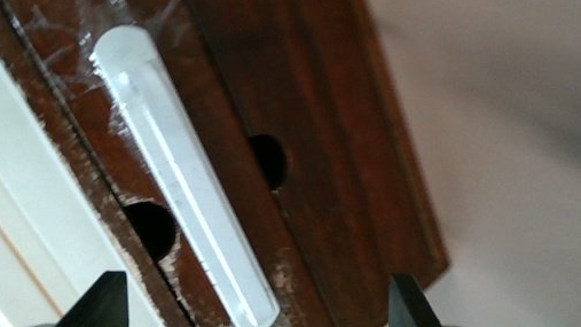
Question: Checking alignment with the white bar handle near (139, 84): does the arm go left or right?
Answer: Left.

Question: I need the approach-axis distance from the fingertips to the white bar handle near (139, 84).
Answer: Approx. 3.3 in.

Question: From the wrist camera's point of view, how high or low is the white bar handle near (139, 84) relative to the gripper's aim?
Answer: 2.2 in up.

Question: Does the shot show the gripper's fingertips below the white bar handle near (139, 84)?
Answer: Yes.

